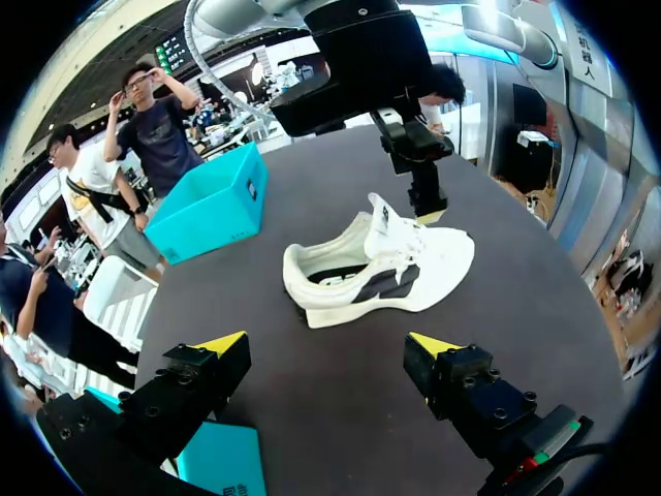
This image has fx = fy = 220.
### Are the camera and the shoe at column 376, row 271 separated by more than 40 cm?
no

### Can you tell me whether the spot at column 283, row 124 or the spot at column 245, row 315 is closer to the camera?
The spot at column 283, row 124 is nearer the lens.

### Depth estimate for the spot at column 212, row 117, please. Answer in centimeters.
Estimated at 278.4 cm.

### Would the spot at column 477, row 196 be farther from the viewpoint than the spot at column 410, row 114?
yes

